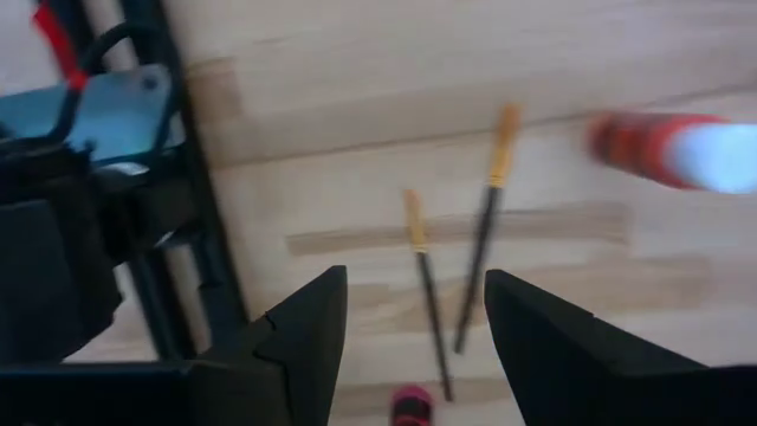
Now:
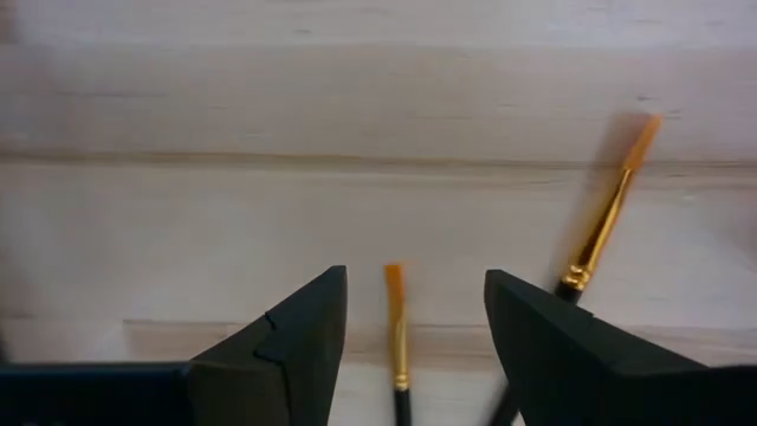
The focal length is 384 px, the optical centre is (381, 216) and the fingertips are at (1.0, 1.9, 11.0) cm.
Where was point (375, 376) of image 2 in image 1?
[404, 250]
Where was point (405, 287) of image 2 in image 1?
[418, 200]
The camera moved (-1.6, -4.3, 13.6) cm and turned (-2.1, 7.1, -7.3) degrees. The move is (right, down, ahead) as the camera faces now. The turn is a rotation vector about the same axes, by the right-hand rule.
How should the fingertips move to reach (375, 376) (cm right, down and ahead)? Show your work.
Match in image 1: (404, 250)
Lens distortion: small
Corrected for the turn = (404, 250) rotated by (2.1, -7.1, 7.3) degrees = (353, 236)
Disparity in y = 236 - 376 = -140 px
Pixels from centre = 236 - 216 = 20 px
Depth = (focal length * move down - pixels from centre * move ahead) / disparity = (384 * (-4.3) - 20 * 13.6) / (-140) = (-1651.2 - 272) / (-140) = -1923.2 / (-140) = 13.7 cm
Right of the camera = (x - centre x) * depth / focal length = (375 - 381) * 13.7 / 384 = -0.2 cm
Down from the camera = (y - centre y) * depth / focal length = (376 - 216) * 13.7 / 384 = 5.7 cm
Offset = (right, down, depth) - fingertips = (-0.2, 5.7, 13.7) - (1.0, 1.9, 11.0) = (-1.2, 3.8, 2.7) cm
Would the fingertips close on that exact spot? no
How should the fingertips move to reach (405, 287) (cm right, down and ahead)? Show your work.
Match in image 1: (418, 200)
Lens distortion: small
Corrected for the turn = (418, 200) rotated by (2.1, -7.1, 7.3) degrees = (373, 188)
Disparity in y = 188 - 287 = -99 px
Pixels from centre = 188 - 216 = -28 px
Depth = (focal length * move down - pixels from centre * move ahead) / disparity = (384 * (-4.3) - (-28) * 13.6) / (-99) = (-1651.2 - (-380.8)) / (-99) = -1270.4 / (-99) = 12.8 cm
Right of the camera = (x - centre x) * depth / focal length = (405 - 381) * 12.8 / 384 = 0.8 cm
Down from the camera = (y - centre y) * depth / focal length = (287 - 216) * 12.8 / 384 = 2.4 cm
Offset = (right, down, depth) - fingertips = (0.8, 2.4, 12.8) - (1.0, 1.9, 11.0) = (-0.2, 0.5, 1.8) cm
Would the fingertips close on that exact spot? no
